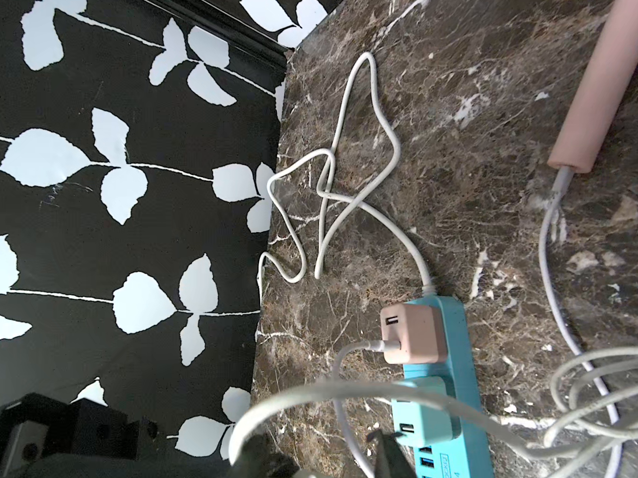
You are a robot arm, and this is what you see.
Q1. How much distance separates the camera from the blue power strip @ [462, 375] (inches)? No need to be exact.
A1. 10 inches

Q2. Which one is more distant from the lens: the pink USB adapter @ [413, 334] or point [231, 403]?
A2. Point [231, 403]

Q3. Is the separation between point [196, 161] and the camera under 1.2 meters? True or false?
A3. True

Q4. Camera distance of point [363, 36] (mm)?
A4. 455 millimeters

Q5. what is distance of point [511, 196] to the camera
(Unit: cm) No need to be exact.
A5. 25 centimeters

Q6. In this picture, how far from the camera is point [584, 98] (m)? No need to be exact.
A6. 0.21 meters

